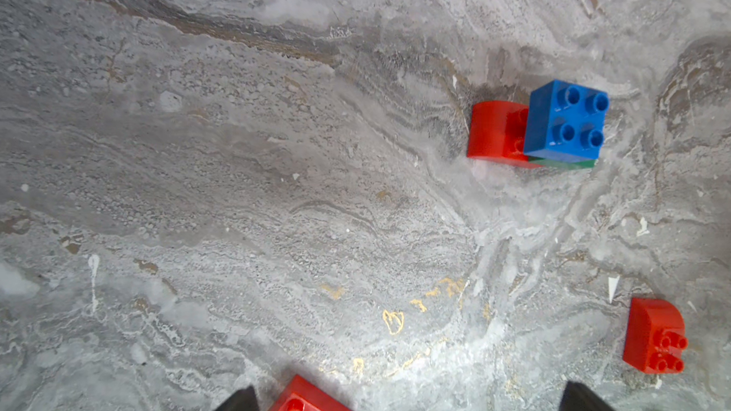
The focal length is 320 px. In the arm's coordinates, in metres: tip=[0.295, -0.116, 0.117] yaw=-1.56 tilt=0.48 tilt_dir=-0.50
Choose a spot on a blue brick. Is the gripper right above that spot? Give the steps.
Blue brick: at (566, 117)
Where the gripper would land: (368, 299)
Gap right in the image ≈ 0.090 m
Gap up in the image ≈ 0.093 m
Image right, in the arm's axes = (cos(yaw), sin(yaw)) = (cos(-1.56), sin(-1.56)) = (0.011, -1.000)
Image up, in the arm's axes = (-sin(yaw), cos(yaw)) = (1.000, 0.011)
Move = gap right · image right + gap up · image up = 0.090 · (0.011, -1.000) + 0.093 · (1.000, 0.011) = (0.094, -0.089) m
Target = tip + move = (0.295, -0.116) + (0.094, -0.089) = (0.389, -0.205) m
Distance to move = √(0.094² + (-0.089)²) = 0.129 m
Lined up (within 0.02 m)? 0.129 ≥ 0.02, so no
